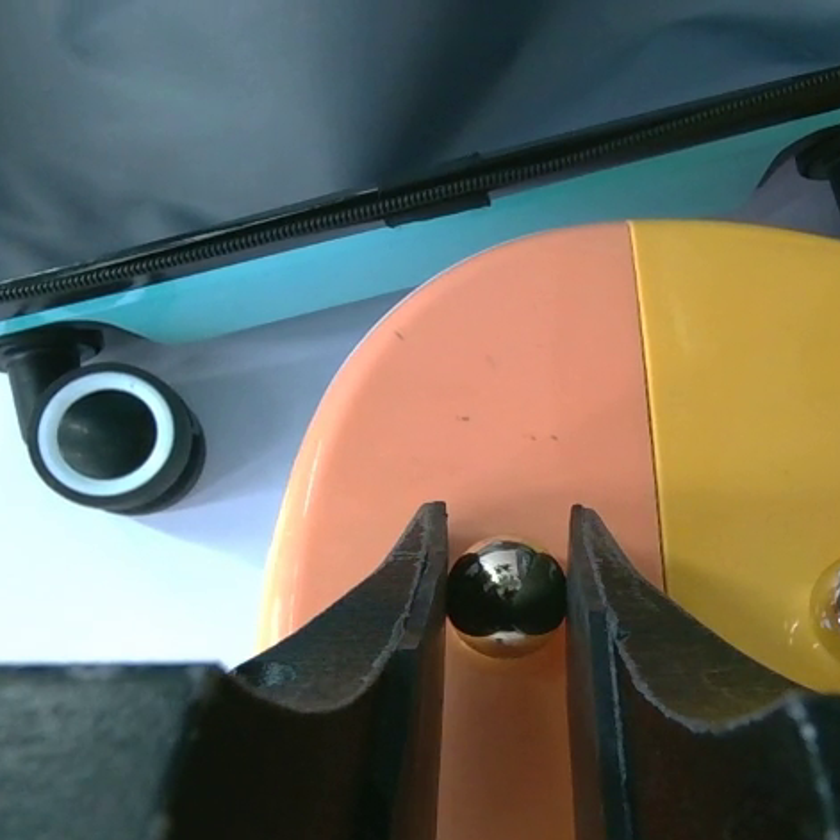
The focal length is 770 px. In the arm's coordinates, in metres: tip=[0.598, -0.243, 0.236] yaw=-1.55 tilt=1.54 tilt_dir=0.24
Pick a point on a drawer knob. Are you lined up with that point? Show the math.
Drawer knob: at (503, 594)
Going straight down, the gripper lands at: (513, 525)
Offset right in the image ≈ 0.019 m
Offset up in the image ≈ -0.018 m
Image right, in the arm's axes = (cos(yaw), sin(yaw)) = (cos(-1.55), sin(-1.55)) = (0.021, -1.000)
Image up, in the arm's axes = (-sin(yaw), cos(yaw)) = (1.000, 0.021)
Move = offset right × image right + offset up × image up = 0.019 × (0.021, -1.000) + (-0.018) × (1.000, 0.021) = (-0.018, -0.019) m
Goal = tip + move = (0.598, -0.243) + (-0.018, -0.019) = (0.580, -0.262) m
Distance to move = √((-0.018)² + (-0.019)²) = 0.026 m
Lined up (within 0.02 m)? 0.026 ≥ 0.02, so no
